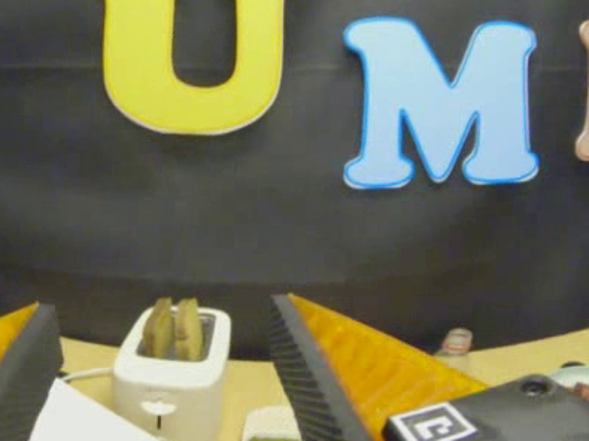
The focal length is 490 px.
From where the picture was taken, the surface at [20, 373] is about 106 millimetres away.
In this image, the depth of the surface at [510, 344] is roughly 937 millimetres.
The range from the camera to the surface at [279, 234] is 795 millimetres.
